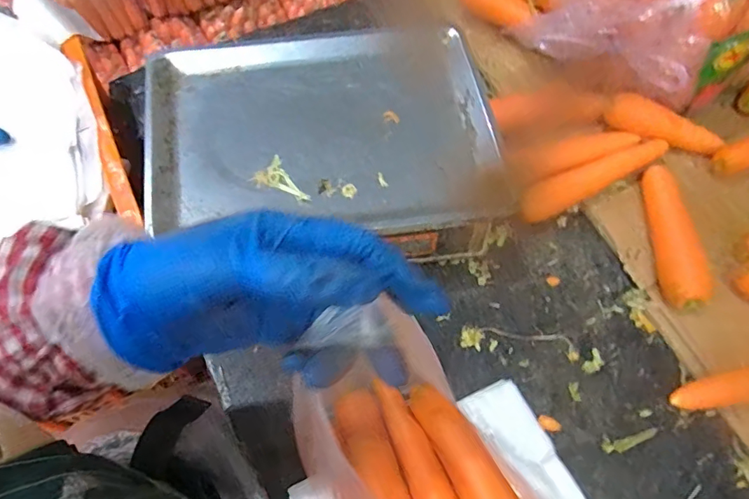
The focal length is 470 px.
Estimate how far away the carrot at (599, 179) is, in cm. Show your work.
Edges: (520, 209), (668, 149)
Actual span ≈ 17.4 cm
Span in pixels = √((668 - 520)² + (209 - 149)²) = 160 px
Depth = focal length · actual span / span in pixels = 470 · 17.4 / 160 = 51.1 cm
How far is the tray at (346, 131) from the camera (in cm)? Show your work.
Edges: (143, 138), (496, 129)
Actual span ≈ 35.7 cm
Span in pixels = √((496 - 143)² + (138 - 129)²) = 353 px
Depth = focal length · actual span / span in pixels = 470 · 35.7 / 353 = 47.5 cm
